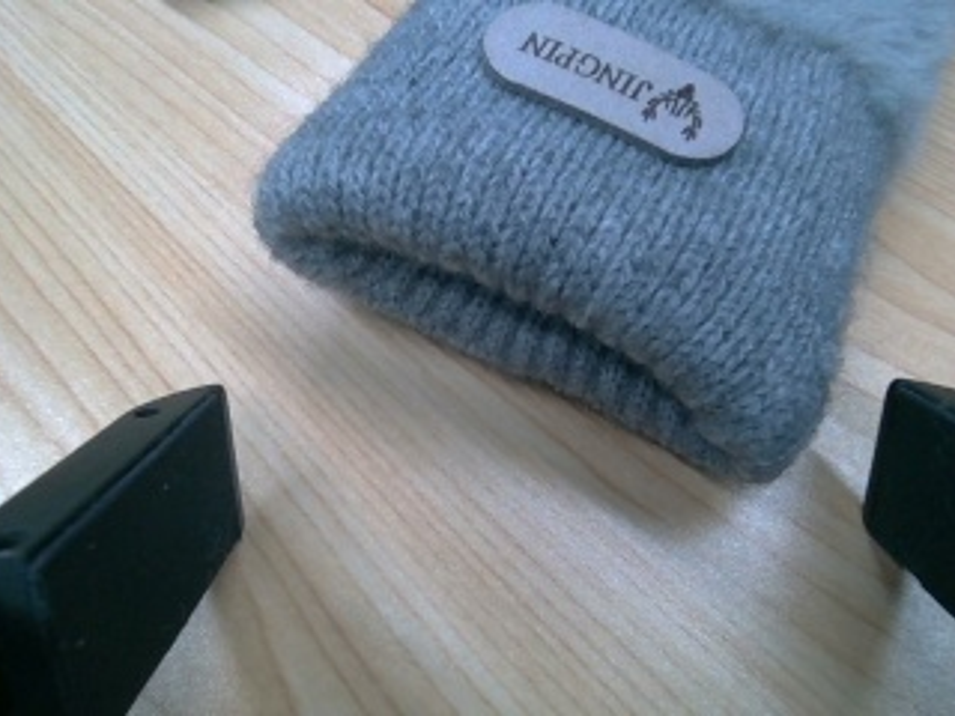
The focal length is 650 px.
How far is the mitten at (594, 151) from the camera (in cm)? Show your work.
Real size ≈ 7.2 cm
Edge pixels: (359, 68), (863, 246)
Size in the image = sqrt((863 - 359)^2 + (246 - 68)^2) = 535 px
Depth = focal length * real size / size in the image = 650 * 7.2 / 535 = 8.7 cm
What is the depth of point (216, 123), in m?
0.133
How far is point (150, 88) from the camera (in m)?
0.138
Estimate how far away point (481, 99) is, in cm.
8.8
